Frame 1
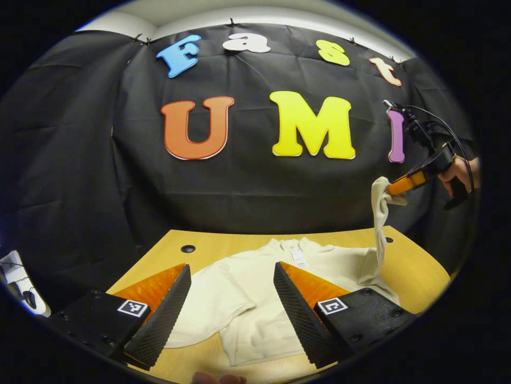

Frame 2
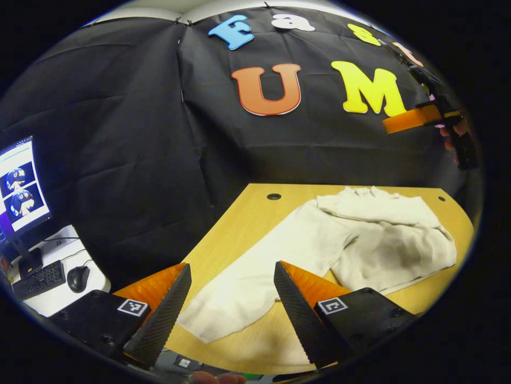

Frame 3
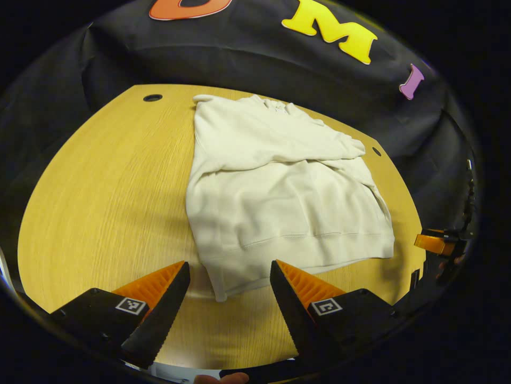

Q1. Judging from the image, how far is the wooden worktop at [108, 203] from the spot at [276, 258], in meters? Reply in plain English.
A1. Measured in 3D, the distance from the wooden worktop at [108, 203] to the spot at [276, 258] is 0.232 m.

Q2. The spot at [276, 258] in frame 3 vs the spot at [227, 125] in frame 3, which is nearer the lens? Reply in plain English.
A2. Looking at the spot at [276, 258] in frame 3 and the spot at [227, 125] in frame 3, what sits nearer the lens is the spot at [276, 258] in frame 3.

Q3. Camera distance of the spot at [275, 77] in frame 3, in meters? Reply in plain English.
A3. The spot at [275, 77] in frame 3 sits 0.452 m from the camera.

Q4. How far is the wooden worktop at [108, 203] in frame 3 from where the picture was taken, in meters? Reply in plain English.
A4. The camera sees the wooden worktop at [108, 203] in frame 3 at a depth of 0.163 m.

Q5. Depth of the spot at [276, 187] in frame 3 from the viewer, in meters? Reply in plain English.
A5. Looking through the camera, the spot at [276, 187] in frame 3 is about 0.246 m away.

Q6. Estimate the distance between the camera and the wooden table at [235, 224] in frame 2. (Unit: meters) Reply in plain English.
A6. From the lens, the wooden table at [235, 224] in frame 2 is about 0.455 m away.

